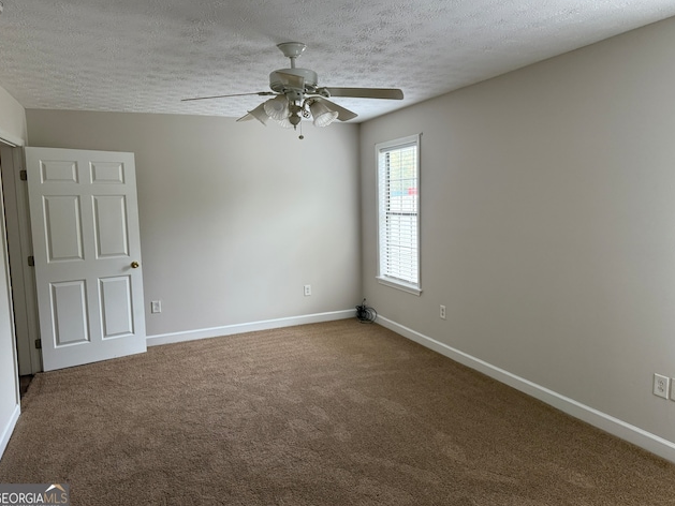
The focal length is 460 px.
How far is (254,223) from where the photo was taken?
5086 mm

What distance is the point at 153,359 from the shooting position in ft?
14.2

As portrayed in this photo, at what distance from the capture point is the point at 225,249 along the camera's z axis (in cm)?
497

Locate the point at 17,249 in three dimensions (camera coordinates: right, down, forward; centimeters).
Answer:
(-275, -3, 396)

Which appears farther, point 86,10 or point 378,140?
point 378,140

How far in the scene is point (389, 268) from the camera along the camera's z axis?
5264 mm

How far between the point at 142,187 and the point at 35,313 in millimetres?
1480

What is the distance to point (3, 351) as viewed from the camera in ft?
9.82

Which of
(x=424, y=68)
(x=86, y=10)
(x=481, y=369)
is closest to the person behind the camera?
(x=86, y=10)

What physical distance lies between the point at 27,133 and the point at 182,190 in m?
1.41

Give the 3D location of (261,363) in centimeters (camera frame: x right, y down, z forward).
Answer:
(-69, 100, 417)

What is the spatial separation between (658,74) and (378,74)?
5.63 ft

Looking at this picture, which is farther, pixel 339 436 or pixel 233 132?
pixel 233 132

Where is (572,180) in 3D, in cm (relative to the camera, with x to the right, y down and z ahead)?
(151, -47, 298)

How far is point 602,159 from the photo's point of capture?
9.15ft

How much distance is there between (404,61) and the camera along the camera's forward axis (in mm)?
3077

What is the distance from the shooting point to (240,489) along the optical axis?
2362 millimetres

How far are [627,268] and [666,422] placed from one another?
87 centimetres

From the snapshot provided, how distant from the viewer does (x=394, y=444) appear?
276 centimetres

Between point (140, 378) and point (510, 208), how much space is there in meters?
3.29

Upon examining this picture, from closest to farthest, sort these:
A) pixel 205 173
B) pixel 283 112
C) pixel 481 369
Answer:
pixel 283 112 < pixel 481 369 < pixel 205 173

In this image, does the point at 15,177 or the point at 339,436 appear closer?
the point at 339,436

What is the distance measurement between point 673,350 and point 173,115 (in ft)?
14.7
